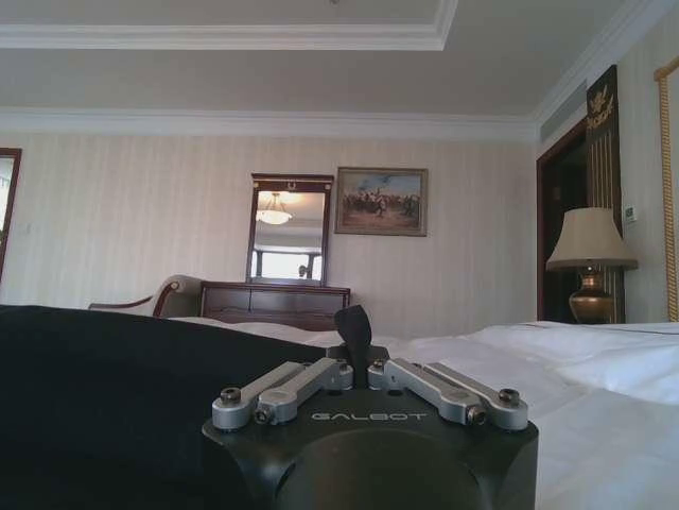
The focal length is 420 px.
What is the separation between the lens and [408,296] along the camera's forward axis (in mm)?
3571

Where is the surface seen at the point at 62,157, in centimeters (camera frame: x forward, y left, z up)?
(395.1, 262.3, 96.8)

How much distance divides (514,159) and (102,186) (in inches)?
149.22

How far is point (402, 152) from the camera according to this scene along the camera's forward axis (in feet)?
12.30

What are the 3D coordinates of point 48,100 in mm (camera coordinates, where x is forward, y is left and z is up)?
(3751, 2617, 1442)

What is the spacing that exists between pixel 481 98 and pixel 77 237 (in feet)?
12.44

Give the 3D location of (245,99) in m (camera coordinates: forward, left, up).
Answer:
(3.594, 0.778, 1.381)

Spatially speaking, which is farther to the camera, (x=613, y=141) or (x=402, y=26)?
(x=402, y=26)

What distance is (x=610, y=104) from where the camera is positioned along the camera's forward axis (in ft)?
8.20

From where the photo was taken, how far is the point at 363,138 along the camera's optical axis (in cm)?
378.9

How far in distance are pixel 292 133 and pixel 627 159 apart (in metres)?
2.61

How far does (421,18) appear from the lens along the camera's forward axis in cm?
269.5

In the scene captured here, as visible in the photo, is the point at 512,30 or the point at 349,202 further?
the point at 349,202

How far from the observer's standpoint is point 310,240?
3.67 m

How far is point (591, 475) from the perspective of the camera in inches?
9.60

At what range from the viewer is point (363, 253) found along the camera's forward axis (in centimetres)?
364.9

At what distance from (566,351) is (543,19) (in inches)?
96.88

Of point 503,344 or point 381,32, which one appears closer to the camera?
point 503,344

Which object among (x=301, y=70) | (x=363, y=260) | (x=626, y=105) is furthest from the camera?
(x=363, y=260)

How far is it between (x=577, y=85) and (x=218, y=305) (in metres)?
3.09

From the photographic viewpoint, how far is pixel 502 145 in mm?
3697

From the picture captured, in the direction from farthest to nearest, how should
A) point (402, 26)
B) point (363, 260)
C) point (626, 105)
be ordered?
1. point (363, 260)
2. point (402, 26)
3. point (626, 105)

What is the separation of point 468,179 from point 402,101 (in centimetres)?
88.8
